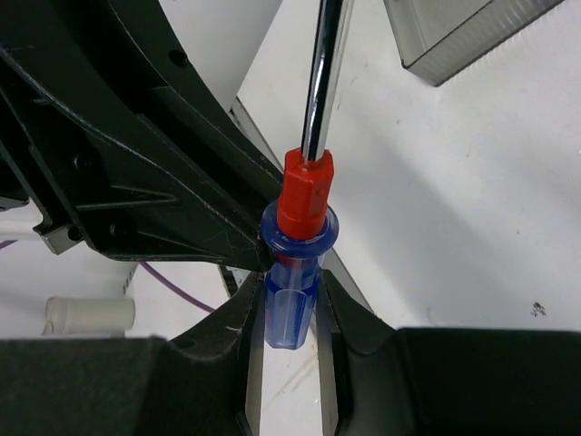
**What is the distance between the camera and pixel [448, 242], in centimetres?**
roughly 29.7 cm

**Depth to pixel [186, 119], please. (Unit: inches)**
roughly 5.0 in

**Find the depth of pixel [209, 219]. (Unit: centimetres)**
roughly 11.9 cm

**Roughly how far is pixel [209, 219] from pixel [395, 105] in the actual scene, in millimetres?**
roughly 299 mm

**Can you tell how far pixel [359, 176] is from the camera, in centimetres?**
roughly 38.5 cm

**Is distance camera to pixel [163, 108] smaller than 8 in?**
yep

